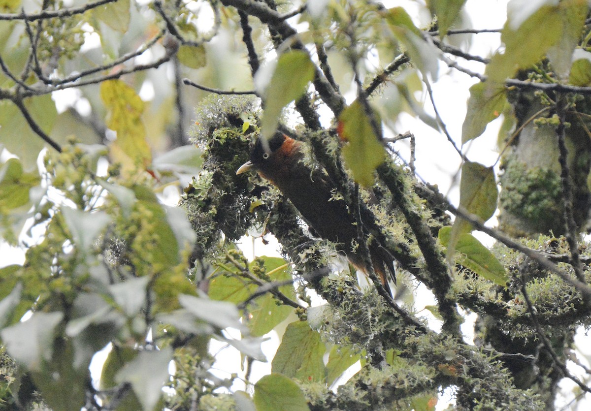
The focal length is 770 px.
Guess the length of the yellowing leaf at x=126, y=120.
0.090 m
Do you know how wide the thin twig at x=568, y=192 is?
0.008 m
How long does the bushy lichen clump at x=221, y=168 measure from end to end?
0.176 m
